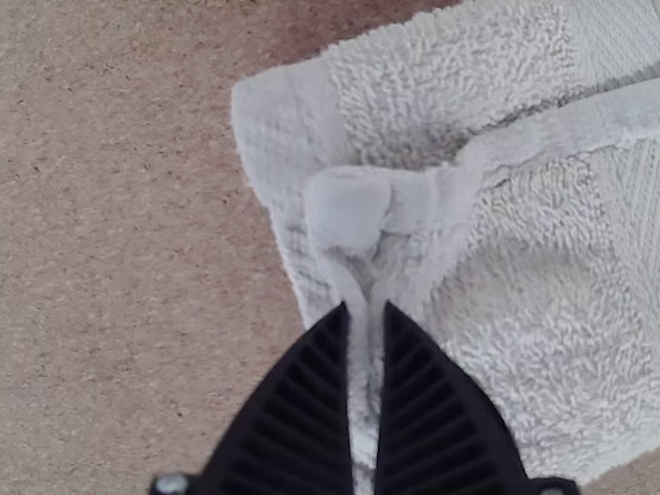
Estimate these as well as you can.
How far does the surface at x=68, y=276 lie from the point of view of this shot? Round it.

It's about 16 centimeters away.

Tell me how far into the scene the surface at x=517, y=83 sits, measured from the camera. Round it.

It's about 13 centimeters away.

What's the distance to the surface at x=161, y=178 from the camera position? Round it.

15 centimeters or so.

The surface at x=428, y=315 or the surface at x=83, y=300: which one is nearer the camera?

The surface at x=428, y=315 is closer.

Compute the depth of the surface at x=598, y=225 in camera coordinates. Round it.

It's roughly 13 centimeters from the lens.

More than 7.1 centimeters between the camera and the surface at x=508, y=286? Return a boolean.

True

